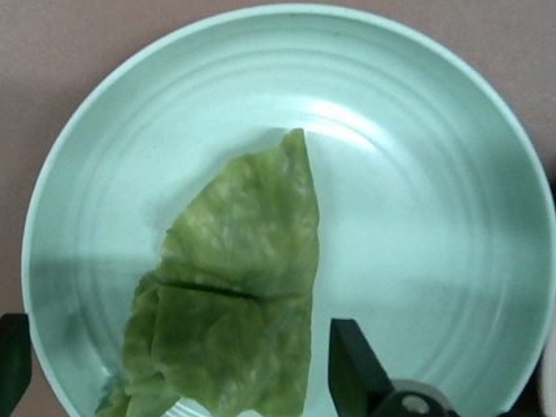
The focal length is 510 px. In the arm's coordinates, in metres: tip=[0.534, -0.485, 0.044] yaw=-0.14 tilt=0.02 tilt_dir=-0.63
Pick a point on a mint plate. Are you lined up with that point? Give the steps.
Mint plate: pixel (445, 224)
Spot straight below the gripper: (184, 307)
Error right in the picture ≈ 0.105 m
Error up in the picture ≈ 0.025 m
Picture right, in the arm's axes = (cos(yaw), sin(yaw)) = (cos(-0.14), sin(-0.14)) = (0.990, -0.140)
Picture up, in the arm's axes = (-sin(yaw), cos(yaw)) = (0.140, 0.990)
Move = error right * picture right + error up * picture up = 0.105 * (0.990, -0.140) + 0.025 * (0.140, 0.990) = (0.107, 0.010) m
New position = tip + move = (0.534, -0.485) + (0.107, 0.010) = (0.641, -0.475) m
Length of the move = sqrt(0.107^2 + 0.010^2) = 0.107 m
Lined up (within 0.02 m)? 0.107 >= 0.02, so no
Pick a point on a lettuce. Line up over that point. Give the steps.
Lettuce: pixel (235, 294)
Spot straight below the gripper: (184, 307)
Error right in the picture ≈ 0.019 m
Error up in the picture ≈ 0.002 m
Picture right, in the arm's axes = (cos(yaw), sin(yaw)) = (cos(-0.14), sin(-0.14)) = (0.990, -0.140)
Picture up, in the arm's axes = (-sin(yaw), cos(yaw)) = (0.140, 0.990)
Move = error right * picture right + error up * picture up = 0.019 * (0.990, -0.140) + 0.002 * (0.140, 0.990) = (0.019, -0.001) m
New position = tip + move = (0.534, -0.485) + (0.019, -0.001) = (0.553, -0.486) m
Length of the move = sqrt(0.019^2 + (-0.001)^2) = 0.019 m
Already lined up (within 0.02 m)? 0.019 < 0.02, so yes
